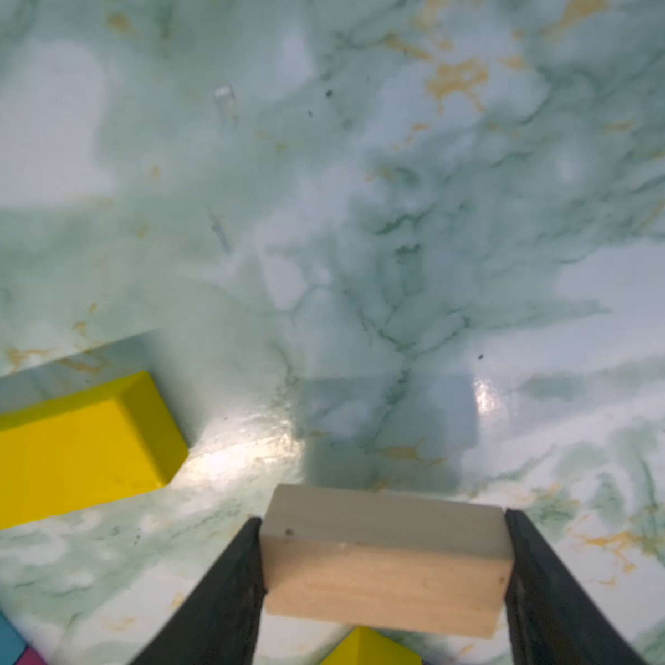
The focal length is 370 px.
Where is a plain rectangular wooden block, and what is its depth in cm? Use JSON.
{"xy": [368, 559], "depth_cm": 7.8}
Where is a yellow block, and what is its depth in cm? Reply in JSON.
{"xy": [61, 455], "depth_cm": 9.8}
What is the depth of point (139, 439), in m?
0.097
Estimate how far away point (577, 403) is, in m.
0.111
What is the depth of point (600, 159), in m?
0.090
